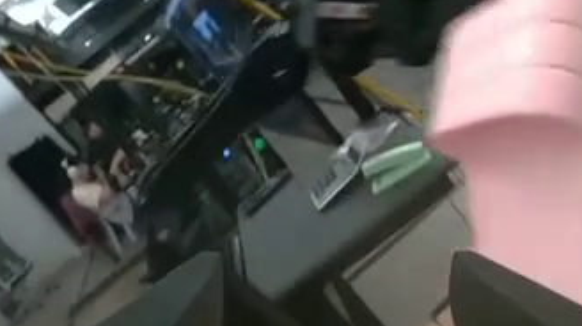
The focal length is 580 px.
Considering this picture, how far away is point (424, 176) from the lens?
1.001 metres

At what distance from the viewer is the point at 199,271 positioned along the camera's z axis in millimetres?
95

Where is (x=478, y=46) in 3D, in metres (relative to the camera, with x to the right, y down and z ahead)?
(0.105, -0.065, 0.322)

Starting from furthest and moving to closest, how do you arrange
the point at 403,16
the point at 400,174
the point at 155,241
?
the point at 400,174 > the point at 155,241 > the point at 403,16

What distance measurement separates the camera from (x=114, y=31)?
17.846 ft

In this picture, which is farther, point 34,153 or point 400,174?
point 34,153

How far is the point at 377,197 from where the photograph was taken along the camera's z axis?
1046mm

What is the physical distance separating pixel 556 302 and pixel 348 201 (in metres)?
1.030

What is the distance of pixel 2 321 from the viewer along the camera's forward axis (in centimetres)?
570.2

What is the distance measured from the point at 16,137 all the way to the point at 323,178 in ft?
16.836

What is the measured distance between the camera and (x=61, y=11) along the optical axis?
5.332m

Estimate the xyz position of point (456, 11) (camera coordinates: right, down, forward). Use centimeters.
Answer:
(10.1, -9.2, 35.1)

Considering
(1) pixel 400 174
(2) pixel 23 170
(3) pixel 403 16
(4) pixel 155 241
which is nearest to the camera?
(3) pixel 403 16

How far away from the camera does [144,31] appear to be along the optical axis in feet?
18.063

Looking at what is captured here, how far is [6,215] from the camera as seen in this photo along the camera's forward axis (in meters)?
5.631

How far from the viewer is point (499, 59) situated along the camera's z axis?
30.8 cm

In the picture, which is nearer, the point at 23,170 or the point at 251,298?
the point at 251,298

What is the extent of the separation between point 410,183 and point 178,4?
1.775 ft

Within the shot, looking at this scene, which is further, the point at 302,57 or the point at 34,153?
the point at 34,153

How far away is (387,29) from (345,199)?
29.78 inches

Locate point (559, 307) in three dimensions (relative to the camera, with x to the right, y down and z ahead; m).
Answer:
(0.038, 0.020, 0.081)

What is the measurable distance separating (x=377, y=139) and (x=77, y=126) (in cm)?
491.0

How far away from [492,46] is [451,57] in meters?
0.028
